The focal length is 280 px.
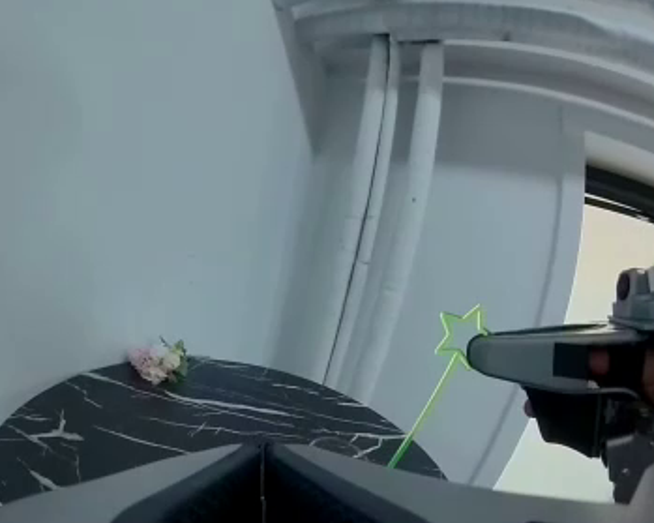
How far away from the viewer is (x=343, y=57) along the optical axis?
1.326 metres

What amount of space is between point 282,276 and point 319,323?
1.074 ft

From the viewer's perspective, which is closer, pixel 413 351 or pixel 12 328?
pixel 12 328

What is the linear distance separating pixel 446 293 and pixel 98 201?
121.3 centimetres

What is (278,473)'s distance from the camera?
83mm

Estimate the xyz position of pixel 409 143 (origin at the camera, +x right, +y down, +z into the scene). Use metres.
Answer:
(0.326, -0.457, 1.103)

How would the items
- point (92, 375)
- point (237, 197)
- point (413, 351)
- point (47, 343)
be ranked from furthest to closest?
point (413, 351) > point (237, 197) > point (92, 375) > point (47, 343)

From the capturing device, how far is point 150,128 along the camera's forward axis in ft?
1.913

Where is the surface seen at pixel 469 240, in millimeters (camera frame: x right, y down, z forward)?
(580, -93, 1155)

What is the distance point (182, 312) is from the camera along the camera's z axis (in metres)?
0.769

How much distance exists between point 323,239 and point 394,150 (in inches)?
19.61

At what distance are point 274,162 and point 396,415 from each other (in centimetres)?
119.2

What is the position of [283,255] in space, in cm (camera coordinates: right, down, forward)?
(-19.4, -2.8, 128.9)

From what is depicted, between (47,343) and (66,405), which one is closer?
(66,405)

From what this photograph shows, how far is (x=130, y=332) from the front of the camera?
0.601 metres

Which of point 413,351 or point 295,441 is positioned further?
point 413,351

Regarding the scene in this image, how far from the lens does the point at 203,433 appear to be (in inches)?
16.87

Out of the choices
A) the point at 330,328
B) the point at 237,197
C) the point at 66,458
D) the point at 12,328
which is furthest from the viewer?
the point at 330,328

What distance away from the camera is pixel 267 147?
1.036m

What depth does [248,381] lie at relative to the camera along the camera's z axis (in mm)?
700

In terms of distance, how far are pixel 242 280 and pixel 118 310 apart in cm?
50.6

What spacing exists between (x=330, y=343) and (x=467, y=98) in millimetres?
1222

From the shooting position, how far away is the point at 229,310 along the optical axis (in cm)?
98.6
